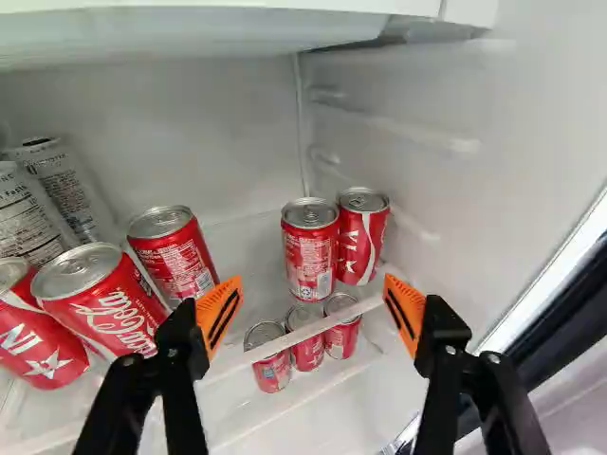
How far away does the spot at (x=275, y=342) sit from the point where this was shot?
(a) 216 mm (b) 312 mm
a
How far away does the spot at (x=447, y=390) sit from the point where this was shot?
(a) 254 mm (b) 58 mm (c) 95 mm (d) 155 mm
c
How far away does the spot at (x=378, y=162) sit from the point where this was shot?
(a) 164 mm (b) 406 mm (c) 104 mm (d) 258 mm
d
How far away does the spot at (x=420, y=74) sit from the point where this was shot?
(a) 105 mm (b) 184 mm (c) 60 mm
b
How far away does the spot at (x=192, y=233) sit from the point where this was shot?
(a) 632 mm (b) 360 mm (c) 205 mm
c
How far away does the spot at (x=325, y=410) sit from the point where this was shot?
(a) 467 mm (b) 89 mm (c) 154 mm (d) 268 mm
a
